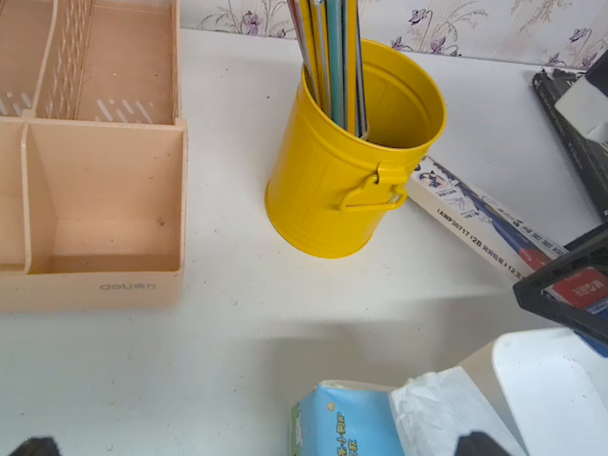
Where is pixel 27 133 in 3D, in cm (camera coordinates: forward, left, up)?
(21.4, 14.4, 4.6)

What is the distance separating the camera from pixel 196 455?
0.810 feet

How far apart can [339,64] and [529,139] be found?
0.319 meters

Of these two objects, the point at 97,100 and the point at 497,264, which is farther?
the point at 97,100

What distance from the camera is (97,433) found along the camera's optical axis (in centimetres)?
23.8

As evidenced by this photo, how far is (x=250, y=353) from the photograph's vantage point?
0.285 m

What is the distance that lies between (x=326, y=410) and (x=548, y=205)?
0.320m

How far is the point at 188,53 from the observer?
415 millimetres

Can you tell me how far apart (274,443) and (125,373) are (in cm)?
9.4

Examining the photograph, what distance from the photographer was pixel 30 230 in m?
0.226

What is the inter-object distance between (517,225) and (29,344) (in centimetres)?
33.3

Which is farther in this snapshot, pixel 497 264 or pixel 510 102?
pixel 510 102

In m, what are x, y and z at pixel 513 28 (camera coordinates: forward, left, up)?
(0.567, -0.255, 0.233)

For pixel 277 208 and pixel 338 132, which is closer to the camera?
pixel 338 132

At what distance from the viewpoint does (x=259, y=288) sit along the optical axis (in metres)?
0.310

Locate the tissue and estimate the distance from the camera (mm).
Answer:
(422, 429), 206 mm

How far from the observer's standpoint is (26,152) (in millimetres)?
213

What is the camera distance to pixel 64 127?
0.223 meters
